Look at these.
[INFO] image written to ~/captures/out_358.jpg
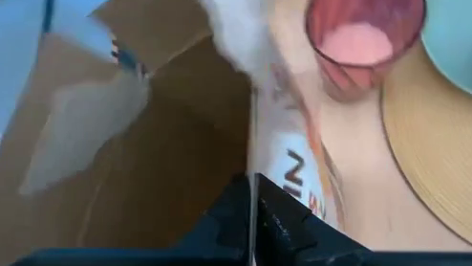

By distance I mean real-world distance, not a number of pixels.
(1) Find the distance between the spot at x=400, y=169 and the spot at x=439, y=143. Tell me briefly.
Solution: About 2.0 inches apart.
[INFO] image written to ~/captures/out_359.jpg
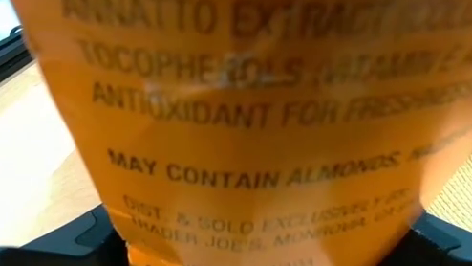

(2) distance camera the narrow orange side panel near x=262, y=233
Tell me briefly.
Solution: Approximately 2.3 inches.
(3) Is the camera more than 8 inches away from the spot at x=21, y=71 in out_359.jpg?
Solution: Yep
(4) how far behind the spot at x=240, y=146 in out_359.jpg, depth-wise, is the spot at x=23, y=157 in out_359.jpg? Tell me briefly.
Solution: Around 5.8 inches, I think.
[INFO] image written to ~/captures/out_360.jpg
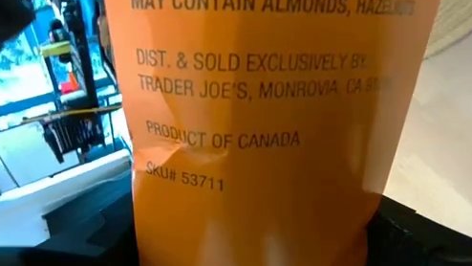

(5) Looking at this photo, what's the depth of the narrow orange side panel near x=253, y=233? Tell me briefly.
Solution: 2.4 inches or so.
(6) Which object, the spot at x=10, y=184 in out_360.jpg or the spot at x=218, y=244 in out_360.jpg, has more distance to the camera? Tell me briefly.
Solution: It would be the spot at x=10, y=184 in out_360.jpg.
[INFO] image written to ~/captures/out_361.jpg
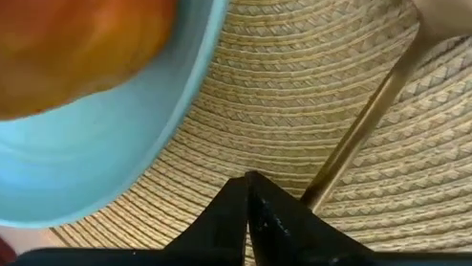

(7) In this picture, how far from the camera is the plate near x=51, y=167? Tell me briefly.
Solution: The plate near x=51, y=167 sits about 4.9 inches away.
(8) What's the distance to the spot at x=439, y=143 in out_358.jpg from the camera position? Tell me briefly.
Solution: About 14.0 inches.
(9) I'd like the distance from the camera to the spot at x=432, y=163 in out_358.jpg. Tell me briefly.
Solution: About 13.9 inches.
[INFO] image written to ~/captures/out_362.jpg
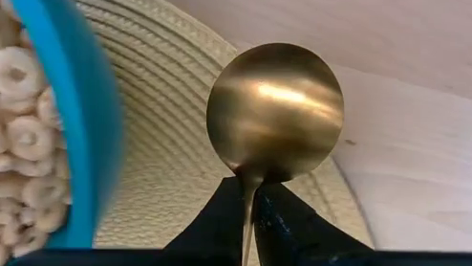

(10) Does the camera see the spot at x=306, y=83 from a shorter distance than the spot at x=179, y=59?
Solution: Yep
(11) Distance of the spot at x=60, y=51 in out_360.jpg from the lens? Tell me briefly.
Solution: Maybe 85.0 inches.
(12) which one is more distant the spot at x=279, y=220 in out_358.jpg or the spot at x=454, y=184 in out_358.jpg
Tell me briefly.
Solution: Farther: the spot at x=454, y=184 in out_358.jpg
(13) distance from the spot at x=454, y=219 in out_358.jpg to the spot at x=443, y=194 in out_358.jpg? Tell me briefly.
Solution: About 1.0 inches apart.
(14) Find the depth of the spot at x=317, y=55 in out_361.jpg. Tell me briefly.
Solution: It's about 3.4 inches away.
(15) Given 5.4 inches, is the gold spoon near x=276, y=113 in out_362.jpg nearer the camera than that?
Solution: Yep
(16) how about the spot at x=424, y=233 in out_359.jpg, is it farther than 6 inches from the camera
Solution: Nope
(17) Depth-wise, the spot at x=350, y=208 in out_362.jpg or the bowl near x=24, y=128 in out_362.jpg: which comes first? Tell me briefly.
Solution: The bowl near x=24, y=128 in out_362.jpg is nearer.
